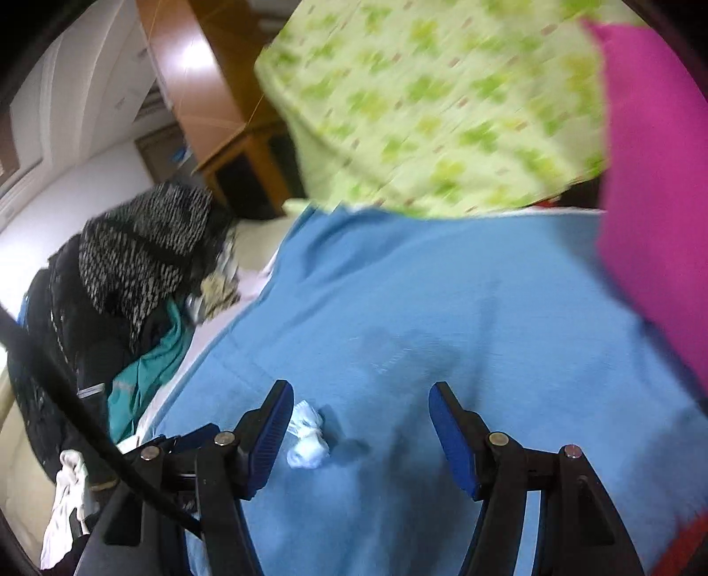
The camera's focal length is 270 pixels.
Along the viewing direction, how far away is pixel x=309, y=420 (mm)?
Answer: 264mm
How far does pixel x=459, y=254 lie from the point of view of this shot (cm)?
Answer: 43.6cm
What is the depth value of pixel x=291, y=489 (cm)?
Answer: 22.6cm
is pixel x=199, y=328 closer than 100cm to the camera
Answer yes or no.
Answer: yes
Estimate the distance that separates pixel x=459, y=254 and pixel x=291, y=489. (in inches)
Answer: 16.7in
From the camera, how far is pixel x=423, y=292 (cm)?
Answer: 39.0cm
